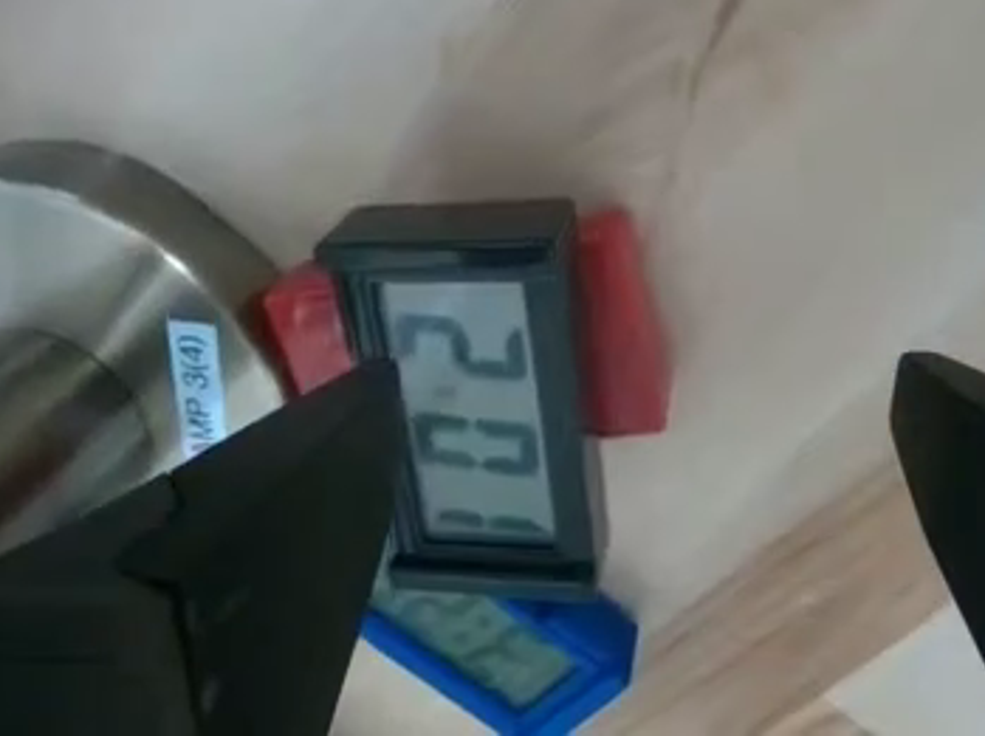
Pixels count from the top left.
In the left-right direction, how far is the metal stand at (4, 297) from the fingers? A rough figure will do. From here, 12 cm to the left.
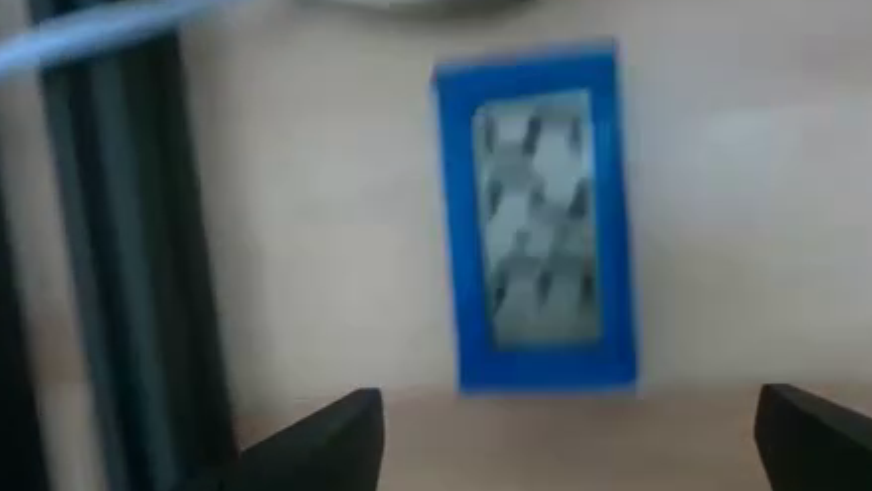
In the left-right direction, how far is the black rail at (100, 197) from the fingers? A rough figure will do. From here, 11 cm to the left.
